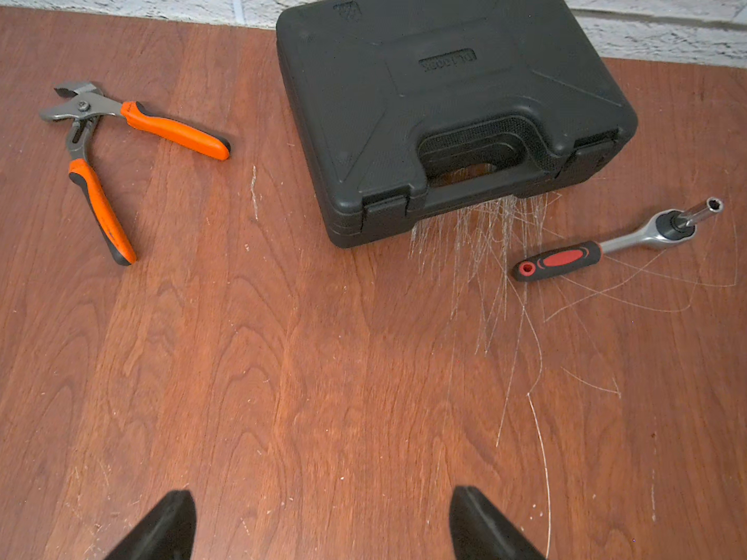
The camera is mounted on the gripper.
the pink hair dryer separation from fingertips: Not in this picture.
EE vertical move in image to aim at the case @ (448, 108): Up.
